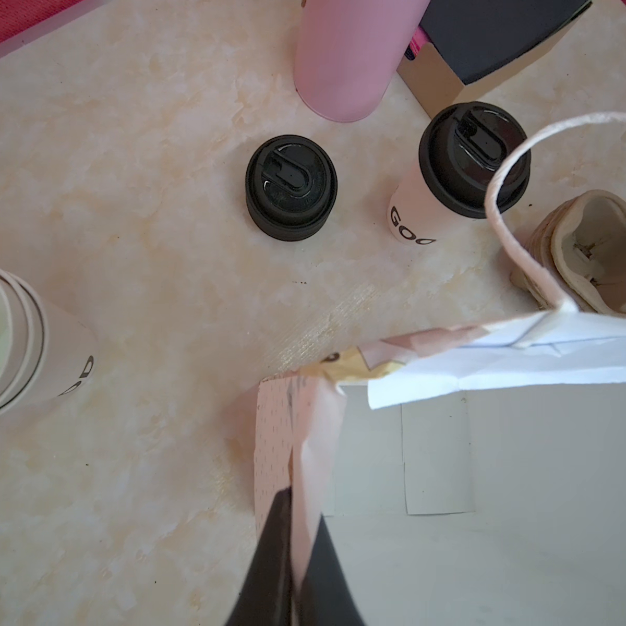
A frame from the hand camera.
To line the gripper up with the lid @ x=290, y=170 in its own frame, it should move 1 mm right and 47 mm up.
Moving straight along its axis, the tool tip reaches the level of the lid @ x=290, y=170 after 280 mm.
